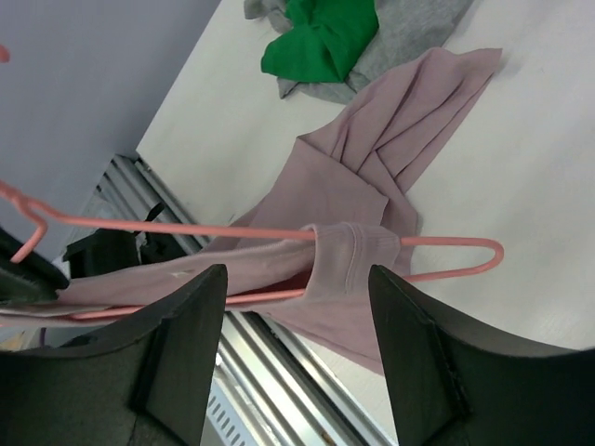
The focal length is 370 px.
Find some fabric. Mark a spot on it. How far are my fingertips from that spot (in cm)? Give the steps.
Where the fingertips would meet: at (296, 274), depth ≈ 14.9 cm
Fabric: at (331, 32), depth ≈ 41.0 cm
Ahead = object depth - fingertip depth = 41.0 - 14.9 = 26.1 cm
Right of the fingertips ≈ 3.6 cm
Down from the fingertips ≈ -24.0 cm
Total distance = √(ahead² + right² + down²) = √(26.1² + 3.6² + (-24.0)²) = 35.6 cm
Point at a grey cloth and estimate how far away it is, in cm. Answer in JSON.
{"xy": [416, 27], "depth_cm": 35.0}
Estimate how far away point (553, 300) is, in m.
0.292
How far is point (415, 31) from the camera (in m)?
0.352
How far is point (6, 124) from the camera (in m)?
0.542
